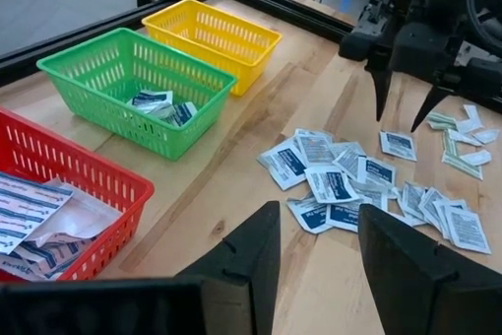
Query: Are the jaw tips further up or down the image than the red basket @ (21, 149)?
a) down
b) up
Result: a
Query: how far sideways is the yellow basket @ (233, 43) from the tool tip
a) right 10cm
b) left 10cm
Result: b
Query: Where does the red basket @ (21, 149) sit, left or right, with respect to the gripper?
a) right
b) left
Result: b
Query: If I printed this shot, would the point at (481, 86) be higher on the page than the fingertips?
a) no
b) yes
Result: b
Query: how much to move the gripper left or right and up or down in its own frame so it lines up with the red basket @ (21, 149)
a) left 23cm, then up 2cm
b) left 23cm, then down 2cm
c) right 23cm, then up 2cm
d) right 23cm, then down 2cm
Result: b
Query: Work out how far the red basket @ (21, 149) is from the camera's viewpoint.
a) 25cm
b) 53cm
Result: a
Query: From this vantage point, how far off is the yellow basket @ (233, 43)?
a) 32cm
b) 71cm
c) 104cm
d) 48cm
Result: d
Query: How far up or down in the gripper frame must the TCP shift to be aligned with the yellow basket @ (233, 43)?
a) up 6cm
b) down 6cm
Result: a
